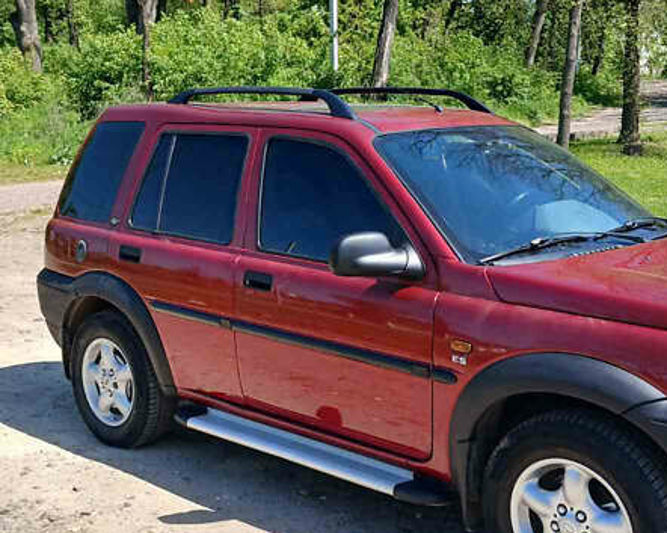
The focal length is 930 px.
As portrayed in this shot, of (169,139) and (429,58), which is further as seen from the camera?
(429,58)

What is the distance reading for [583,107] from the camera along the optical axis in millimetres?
42626

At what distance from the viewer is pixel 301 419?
4189mm

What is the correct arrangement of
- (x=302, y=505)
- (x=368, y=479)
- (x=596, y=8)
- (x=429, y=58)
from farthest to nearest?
1. (x=429, y=58)
2. (x=596, y=8)
3. (x=302, y=505)
4. (x=368, y=479)

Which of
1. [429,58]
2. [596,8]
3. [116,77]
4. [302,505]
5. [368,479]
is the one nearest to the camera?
[368,479]

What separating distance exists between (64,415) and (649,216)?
363 cm

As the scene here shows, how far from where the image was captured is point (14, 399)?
6.08 meters

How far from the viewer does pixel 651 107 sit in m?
46.8

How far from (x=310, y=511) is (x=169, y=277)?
133 centimetres

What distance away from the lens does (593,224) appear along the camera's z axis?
13.3 feet

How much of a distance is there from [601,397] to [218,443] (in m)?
2.72

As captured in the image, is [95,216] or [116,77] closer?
[95,216]

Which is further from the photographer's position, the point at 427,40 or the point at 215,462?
the point at 427,40

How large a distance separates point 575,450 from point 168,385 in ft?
7.65

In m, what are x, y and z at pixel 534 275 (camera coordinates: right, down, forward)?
(0.74, 0.03, 3.43)

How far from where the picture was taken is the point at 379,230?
3857 millimetres

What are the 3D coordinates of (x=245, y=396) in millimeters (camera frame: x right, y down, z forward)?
(-420, 617, 4427)

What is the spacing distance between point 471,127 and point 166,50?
21.0 meters

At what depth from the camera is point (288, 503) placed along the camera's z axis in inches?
176

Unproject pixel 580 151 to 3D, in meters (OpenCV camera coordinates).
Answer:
(6.12, -2.85, 23.10)

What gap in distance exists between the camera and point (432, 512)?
14.4ft

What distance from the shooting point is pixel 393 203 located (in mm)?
3816

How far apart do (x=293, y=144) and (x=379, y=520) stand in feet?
5.84
